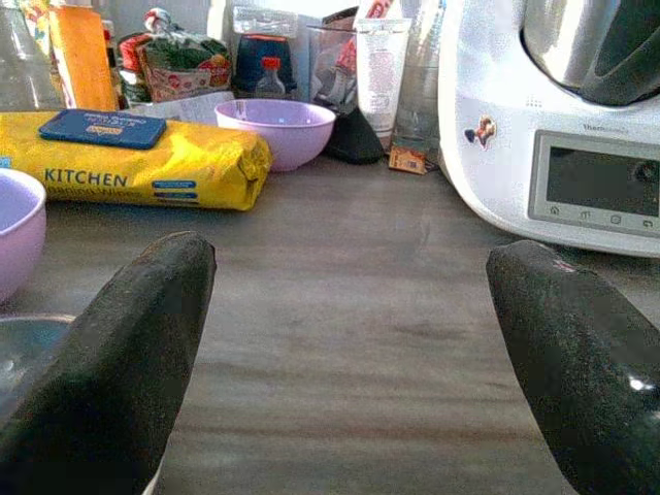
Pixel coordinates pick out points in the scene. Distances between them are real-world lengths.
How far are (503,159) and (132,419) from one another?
13.55 inches

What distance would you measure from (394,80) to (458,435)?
1.450 ft

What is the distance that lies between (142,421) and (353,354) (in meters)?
0.170

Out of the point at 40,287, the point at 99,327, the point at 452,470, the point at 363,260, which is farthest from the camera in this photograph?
the point at 363,260

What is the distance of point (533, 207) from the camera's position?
33.3 centimetres

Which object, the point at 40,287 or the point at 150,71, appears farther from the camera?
the point at 150,71

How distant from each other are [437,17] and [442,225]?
291mm

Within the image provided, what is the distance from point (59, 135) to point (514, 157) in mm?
365

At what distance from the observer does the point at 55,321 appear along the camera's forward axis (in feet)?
0.617

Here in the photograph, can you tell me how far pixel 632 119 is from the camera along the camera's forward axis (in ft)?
1.123

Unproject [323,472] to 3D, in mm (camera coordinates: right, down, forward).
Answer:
(-3, 93, 167)

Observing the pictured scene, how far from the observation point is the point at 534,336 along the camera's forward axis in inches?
3.05

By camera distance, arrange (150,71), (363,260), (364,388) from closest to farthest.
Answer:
(364,388) → (363,260) → (150,71)

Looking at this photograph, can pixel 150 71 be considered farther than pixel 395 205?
Yes

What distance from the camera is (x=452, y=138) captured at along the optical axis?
0.354m

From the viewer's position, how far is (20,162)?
11.96 inches

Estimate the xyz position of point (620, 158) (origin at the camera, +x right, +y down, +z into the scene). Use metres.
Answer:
(0.234, -0.067, 0.335)

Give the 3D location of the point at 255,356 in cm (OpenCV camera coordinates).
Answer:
(-3.9, 6.0, 21.7)

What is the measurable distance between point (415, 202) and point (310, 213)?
0.368 feet

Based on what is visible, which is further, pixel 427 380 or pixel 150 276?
pixel 427 380

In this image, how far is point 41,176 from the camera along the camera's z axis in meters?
0.305

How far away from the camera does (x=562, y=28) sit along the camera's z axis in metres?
0.361

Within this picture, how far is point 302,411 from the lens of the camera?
0.625 feet
